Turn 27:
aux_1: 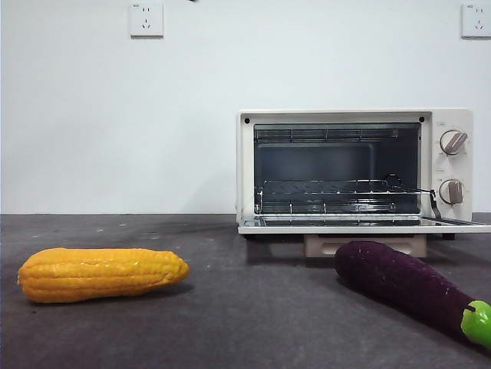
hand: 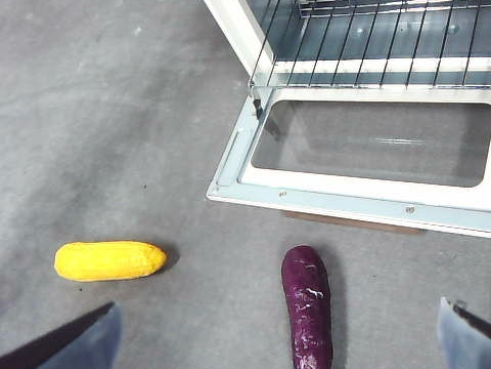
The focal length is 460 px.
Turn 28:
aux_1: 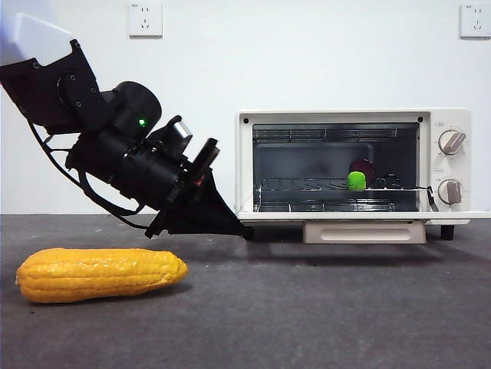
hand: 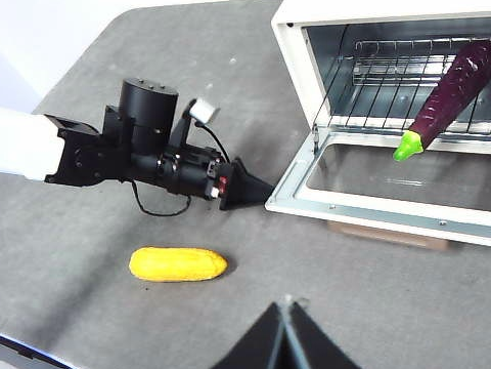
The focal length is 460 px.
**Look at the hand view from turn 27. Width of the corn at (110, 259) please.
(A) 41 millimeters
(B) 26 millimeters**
A

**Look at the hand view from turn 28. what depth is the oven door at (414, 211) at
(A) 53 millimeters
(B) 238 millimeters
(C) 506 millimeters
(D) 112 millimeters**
C

